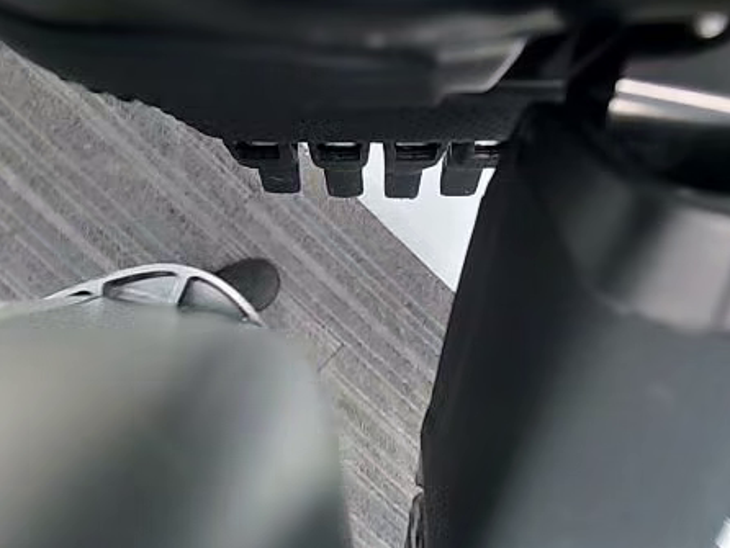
Depth to pixel (344, 324), please. In metres, please. A rough figure will do. Leave out the unit.
0.62
Can you tell how far pixel (387, 216) is from the camera (metres)? A rough figure will do. Leave out the unit.
0.60
camera to pixel (136, 87) distance pls
In metres, please. A rough figure will do. Leave out the unit.
0.06
